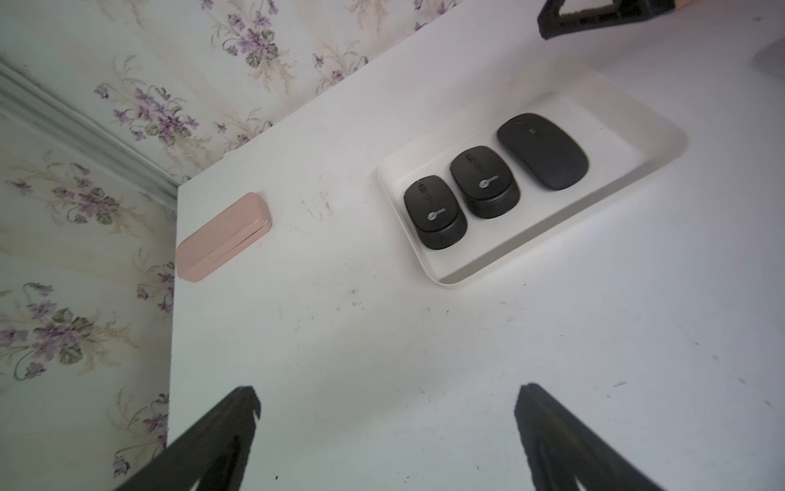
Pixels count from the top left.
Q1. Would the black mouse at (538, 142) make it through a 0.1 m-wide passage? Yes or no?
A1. yes

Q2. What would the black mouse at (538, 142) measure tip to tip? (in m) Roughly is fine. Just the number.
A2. 0.11

